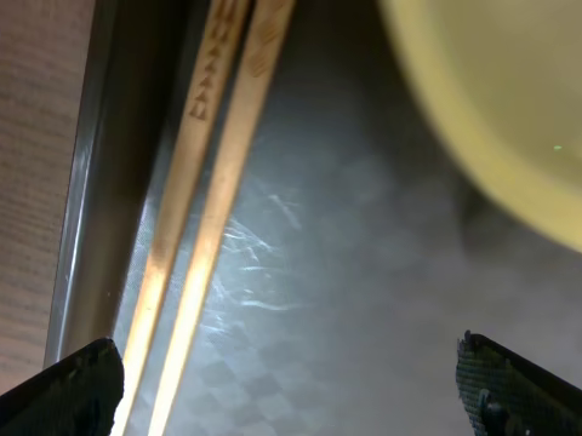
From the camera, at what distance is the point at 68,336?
0.406 ft

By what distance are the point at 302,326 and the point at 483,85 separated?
0.088 m

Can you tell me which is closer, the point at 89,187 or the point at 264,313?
the point at 89,187

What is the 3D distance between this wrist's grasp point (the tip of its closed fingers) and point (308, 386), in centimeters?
5.8

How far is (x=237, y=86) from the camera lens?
9.4 centimetres

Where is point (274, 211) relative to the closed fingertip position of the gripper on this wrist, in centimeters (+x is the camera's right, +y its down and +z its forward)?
(-0.2, -3.6, 1.6)

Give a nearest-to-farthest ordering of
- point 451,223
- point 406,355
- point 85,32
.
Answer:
point 85,32 < point 451,223 < point 406,355

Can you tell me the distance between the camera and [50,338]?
0.430 ft

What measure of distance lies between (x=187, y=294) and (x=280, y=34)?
8.0 cm

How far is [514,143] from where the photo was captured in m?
0.101

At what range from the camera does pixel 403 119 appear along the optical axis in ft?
0.325

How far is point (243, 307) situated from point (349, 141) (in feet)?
0.206

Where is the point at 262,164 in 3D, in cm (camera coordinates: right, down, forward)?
(-0.8, -1.4, 10.5)

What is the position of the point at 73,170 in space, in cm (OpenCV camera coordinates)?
(-5.8, -1.3, 10.4)

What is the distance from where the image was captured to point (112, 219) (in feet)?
0.358

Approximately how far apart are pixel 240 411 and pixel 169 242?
0.078 meters

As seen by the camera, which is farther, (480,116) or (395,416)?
(395,416)

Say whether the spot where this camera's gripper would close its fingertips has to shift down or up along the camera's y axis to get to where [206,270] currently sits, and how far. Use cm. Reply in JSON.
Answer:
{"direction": "up", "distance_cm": 1.8}

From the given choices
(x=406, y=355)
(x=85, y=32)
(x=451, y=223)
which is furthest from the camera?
(x=406, y=355)

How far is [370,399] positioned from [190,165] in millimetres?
108

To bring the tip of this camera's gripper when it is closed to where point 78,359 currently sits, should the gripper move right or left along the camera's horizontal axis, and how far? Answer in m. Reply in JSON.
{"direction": "left", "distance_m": 0.043}

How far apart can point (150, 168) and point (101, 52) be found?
1.17 inches

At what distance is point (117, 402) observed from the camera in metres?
0.099

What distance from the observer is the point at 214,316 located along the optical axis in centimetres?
12.9

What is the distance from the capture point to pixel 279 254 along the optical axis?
4.64 inches

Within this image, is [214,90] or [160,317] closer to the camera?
[214,90]

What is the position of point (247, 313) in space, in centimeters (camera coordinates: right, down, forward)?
(-1.4, 3.1, 12.9)
